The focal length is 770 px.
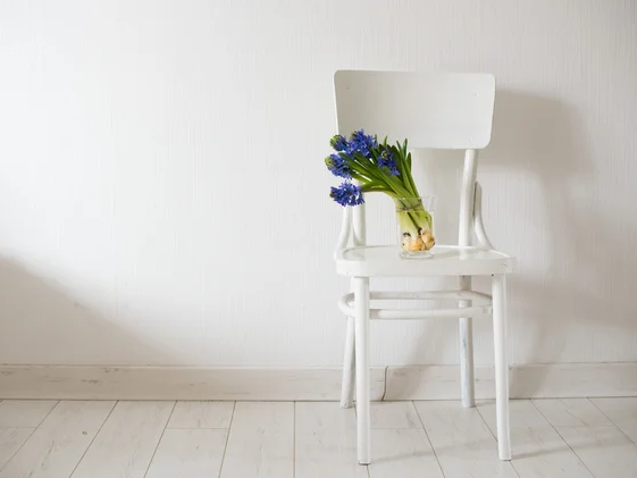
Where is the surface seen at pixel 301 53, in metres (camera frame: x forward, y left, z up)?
(1.74, 0.04, 0.42)

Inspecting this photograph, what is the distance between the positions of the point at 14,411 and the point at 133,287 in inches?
14.7

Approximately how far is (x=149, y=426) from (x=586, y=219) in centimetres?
110

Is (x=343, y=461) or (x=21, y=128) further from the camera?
(x=21, y=128)

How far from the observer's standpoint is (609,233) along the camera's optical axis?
181 cm

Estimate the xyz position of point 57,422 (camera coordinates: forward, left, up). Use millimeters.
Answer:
(1631, 556, -392)

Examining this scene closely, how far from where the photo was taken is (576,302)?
182 centimetres

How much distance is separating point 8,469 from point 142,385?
17.1 inches

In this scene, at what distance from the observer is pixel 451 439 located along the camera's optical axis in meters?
1.54

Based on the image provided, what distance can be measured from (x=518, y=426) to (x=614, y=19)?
0.95m

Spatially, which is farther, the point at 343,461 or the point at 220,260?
the point at 220,260

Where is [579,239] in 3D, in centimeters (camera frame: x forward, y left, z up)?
(181, -62, 0)

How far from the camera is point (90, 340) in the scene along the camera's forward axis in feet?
5.90

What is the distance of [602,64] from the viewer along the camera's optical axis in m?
1.78

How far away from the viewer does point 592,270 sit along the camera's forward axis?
182 cm

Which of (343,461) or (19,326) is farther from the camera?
(19,326)

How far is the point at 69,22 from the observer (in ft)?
5.69

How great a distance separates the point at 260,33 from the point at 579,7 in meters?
0.73

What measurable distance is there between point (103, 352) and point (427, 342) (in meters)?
0.76

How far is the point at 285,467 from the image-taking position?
1403 millimetres

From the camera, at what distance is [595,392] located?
181 cm
